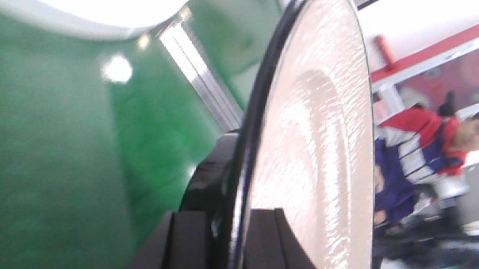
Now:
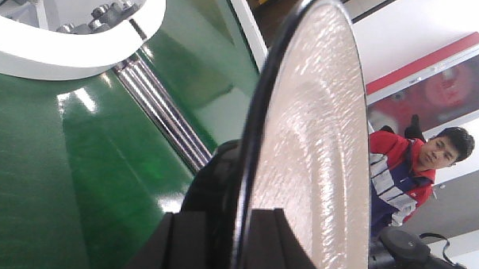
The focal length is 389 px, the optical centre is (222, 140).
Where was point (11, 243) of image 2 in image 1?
[58, 204]
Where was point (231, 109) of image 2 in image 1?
hidden
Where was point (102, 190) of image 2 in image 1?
[143, 156]
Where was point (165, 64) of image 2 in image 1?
[205, 27]
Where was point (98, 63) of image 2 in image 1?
[143, 24]
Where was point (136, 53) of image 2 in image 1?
[178, 13]
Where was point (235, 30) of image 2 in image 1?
out of view
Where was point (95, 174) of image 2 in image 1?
[136, 140]
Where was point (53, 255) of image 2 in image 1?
[97, 218]
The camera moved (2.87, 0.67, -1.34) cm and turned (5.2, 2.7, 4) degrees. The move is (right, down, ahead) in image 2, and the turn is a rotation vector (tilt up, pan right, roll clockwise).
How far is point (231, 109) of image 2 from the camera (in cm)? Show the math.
Match in image 1: hidden, so can't triangulate
Estimated depth ~ 91.2 cm
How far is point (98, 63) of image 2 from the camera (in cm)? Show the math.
Match in image 1: (143, 24)
Lens distortion: small
Corrected for the turn = (143, 24) rotated by (-5.2, -2.7, -4) degrees = (119, 67)
Shift in x = 119 - 98 = 21 px
Pixels from centre = 119 - 222 = -103 px
Depth = (focal length * move right - pixels from centre * move ahead) / shift = (389 * 2.87 - (-103) * (-1.34)) / 21 = (1116.43 - 138.02) / 21 = 978.41 / 21 = 46.6 cm
